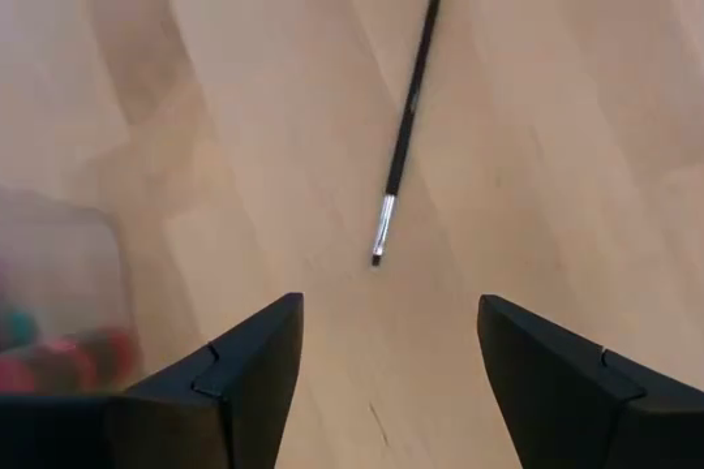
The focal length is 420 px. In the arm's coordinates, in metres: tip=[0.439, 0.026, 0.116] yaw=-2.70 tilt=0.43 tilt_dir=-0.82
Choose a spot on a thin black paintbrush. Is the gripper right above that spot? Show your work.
Thin black paintbrush: pixel (403, 141)
Going straight down, the gripper lands at: (400, 288)
Error right in the image ≈ 0.003 m
Error up in the image ≈ 0.075 m
Image right, in the arm's axes = (cos(yaw), sin(yaw)) = (cos(-2.70), sin(-2.70)) = (-0.904, -0.427)
Image up, in the arm's axes = (-sin(yaw), cos(yaw)) = (0.427, -0.904)
Move = error right × image right + error up × image up = 0.003 × (-0.904, -0.427) + 0.075 × (0.427, -0.904) = (0.029, -0.069) m
Target = tip + move = (0.439, 0.026) + (0.029, -0.069) = (0.468, -0.043) m
Length of the move = √(0.029² + (-0.069)²) = 0.075 m
Lined up (within 0.02 m)? 0.075 ≥ 0.02, so no
